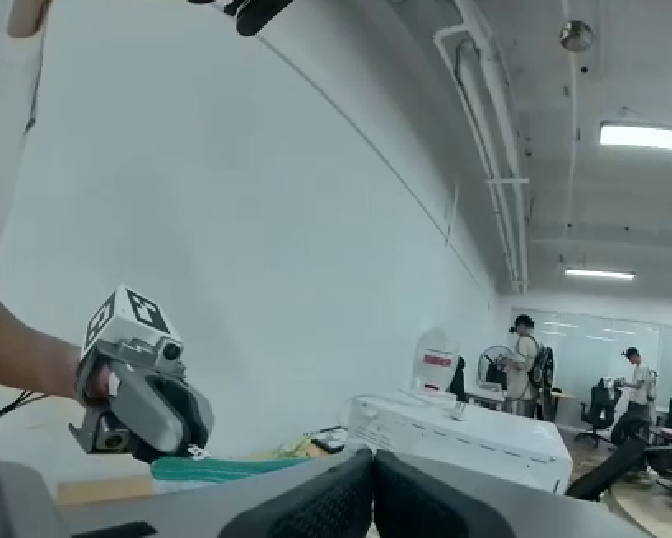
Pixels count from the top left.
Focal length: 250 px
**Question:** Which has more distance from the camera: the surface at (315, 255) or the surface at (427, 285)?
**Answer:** the surface at (427, 285)

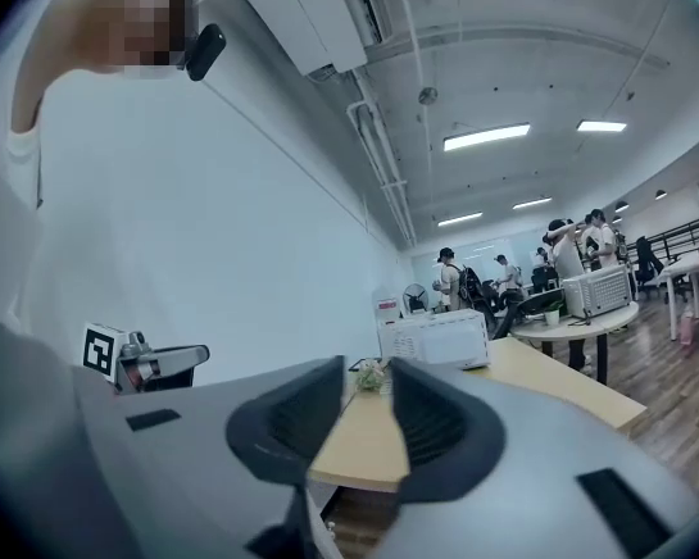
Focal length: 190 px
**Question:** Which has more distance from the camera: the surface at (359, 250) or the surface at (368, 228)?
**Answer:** the surface at (368, 228)

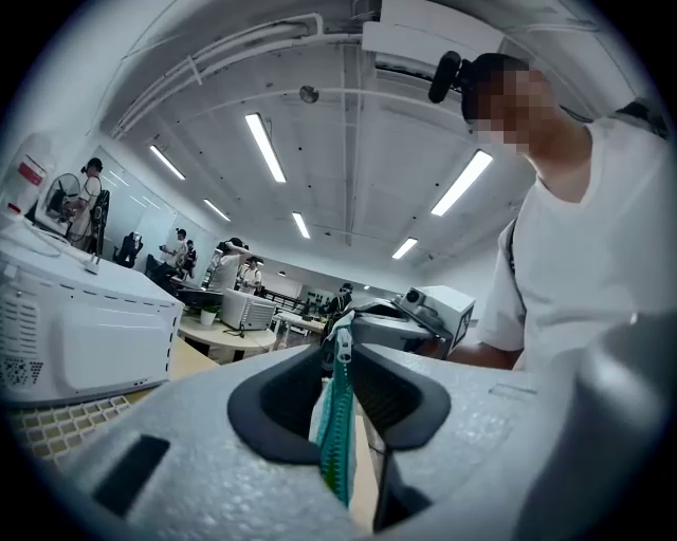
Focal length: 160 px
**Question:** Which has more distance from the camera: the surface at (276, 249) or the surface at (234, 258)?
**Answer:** the surface at (276, 249)

